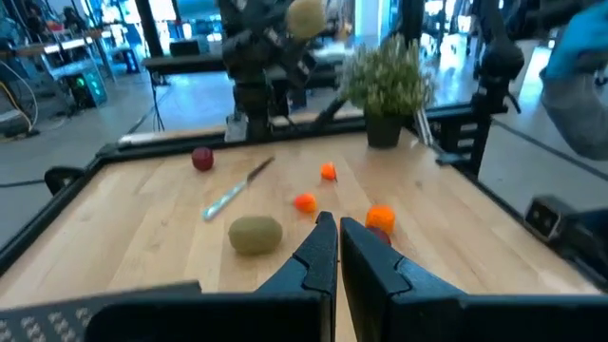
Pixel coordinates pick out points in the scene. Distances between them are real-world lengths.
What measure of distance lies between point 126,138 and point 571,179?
246.2 cm

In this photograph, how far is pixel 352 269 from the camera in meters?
0.086

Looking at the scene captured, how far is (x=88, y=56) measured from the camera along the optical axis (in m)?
4.483

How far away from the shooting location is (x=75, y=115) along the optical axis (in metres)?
3.900

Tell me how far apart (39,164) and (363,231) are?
3.579 metres

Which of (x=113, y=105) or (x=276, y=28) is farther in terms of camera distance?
(x=113, y=105)

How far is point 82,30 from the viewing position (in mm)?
4351

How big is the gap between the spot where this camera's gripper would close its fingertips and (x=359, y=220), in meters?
0.359

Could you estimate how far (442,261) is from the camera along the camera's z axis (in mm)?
377

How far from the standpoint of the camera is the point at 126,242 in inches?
17.87

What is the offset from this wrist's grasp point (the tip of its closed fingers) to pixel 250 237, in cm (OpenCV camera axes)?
(-8.2, 6.3, 28.7)

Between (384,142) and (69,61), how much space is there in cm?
502.9

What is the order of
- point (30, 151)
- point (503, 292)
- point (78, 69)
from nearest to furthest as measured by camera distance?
point (503, 292) → point (30, 151) → point (78, 69)

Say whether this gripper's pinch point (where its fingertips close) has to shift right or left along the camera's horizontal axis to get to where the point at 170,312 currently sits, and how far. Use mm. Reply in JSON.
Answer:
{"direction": "left", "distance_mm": 26}

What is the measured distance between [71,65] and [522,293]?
203.07 inches

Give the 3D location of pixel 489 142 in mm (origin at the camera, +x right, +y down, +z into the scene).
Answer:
(1494, -263, 2492)

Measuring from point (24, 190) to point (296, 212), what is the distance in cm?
288.5

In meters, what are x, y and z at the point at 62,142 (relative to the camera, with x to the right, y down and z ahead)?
(-2.515, -0.322, 3.137)

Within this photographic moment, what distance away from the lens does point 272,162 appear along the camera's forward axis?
0.643 meters

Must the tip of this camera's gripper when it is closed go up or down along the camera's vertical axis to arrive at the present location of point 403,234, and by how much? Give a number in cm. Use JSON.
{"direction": "down", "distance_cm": 6.4}

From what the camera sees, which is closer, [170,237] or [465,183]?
[170,237]

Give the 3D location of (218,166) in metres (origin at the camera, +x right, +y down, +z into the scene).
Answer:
(-0.184, -0.016, 0.643)

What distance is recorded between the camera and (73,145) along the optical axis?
305.8cm

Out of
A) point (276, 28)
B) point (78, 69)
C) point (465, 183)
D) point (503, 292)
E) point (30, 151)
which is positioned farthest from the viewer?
point (78, 69)

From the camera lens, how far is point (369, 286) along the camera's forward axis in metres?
0.072

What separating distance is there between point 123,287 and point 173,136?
0.484 metres
